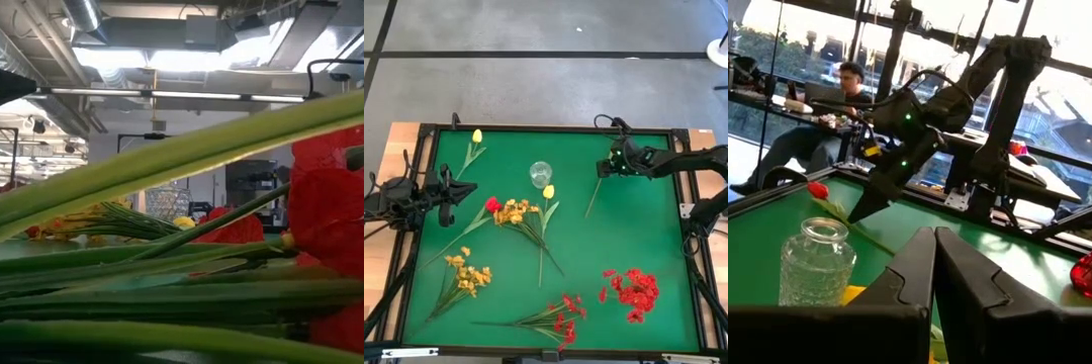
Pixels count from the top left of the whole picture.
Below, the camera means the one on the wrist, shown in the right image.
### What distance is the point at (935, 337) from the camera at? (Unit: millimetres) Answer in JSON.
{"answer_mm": 362}

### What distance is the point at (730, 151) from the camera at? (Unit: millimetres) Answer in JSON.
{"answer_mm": 3505}

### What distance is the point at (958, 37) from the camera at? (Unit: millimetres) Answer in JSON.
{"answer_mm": 1122}

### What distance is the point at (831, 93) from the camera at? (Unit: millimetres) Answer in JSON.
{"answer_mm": 2554}

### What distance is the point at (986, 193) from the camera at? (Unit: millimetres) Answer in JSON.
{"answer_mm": 764}

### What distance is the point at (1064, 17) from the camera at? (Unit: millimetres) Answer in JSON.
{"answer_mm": 2975}

